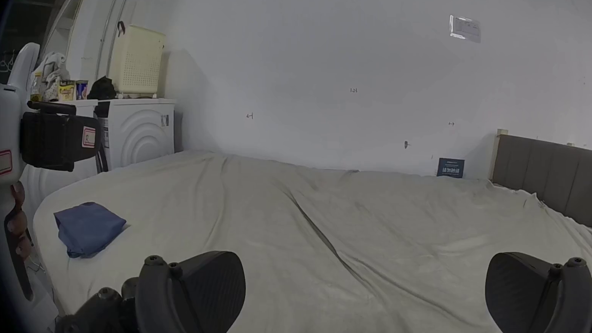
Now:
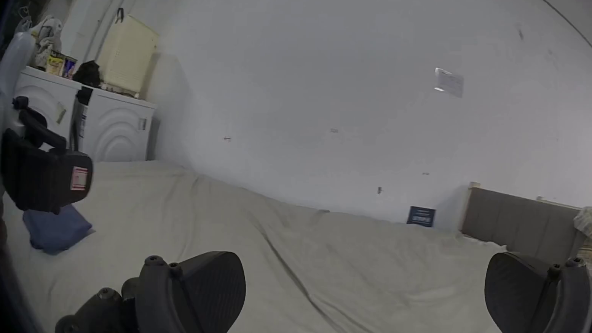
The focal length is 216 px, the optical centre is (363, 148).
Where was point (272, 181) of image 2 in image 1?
[299, 149]
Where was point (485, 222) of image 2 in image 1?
[515, 169]
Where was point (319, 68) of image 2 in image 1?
[329, 31]
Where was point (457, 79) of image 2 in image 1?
[473, 24]
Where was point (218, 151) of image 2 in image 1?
[243, 129]
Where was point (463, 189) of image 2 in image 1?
[491, 137]
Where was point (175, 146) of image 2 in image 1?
[201, 134]
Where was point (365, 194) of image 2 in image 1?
[392, 150]
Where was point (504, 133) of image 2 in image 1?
[528, 77]
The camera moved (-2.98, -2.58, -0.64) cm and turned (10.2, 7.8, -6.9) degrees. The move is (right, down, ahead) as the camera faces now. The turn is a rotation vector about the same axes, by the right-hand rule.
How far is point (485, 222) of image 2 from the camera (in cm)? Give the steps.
Match in image 1: (515, 169)
Lens distortion: too large to triangulate
Depth ≈ 102.6 cm
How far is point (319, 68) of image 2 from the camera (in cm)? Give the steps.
Match in image 1: (329, 31)
Lens distortion: too large to triangulate
Depth ≈ 125.4 cm
